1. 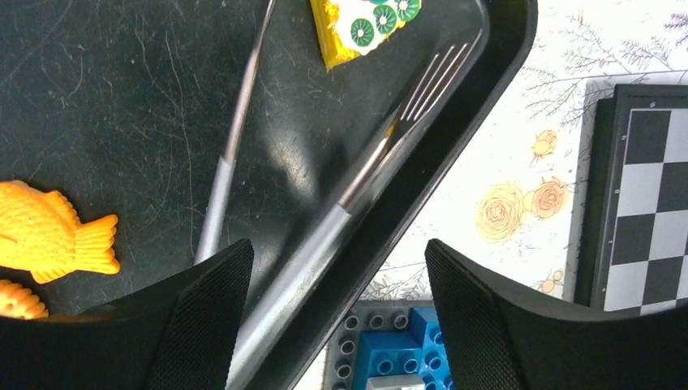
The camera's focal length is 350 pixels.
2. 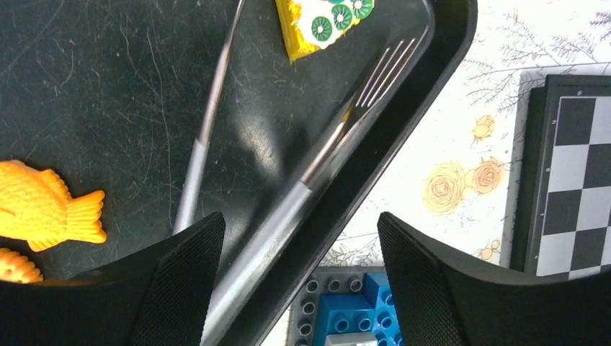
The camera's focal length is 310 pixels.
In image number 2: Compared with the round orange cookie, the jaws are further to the right in the image.
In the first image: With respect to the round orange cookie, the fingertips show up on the right side of the frame.
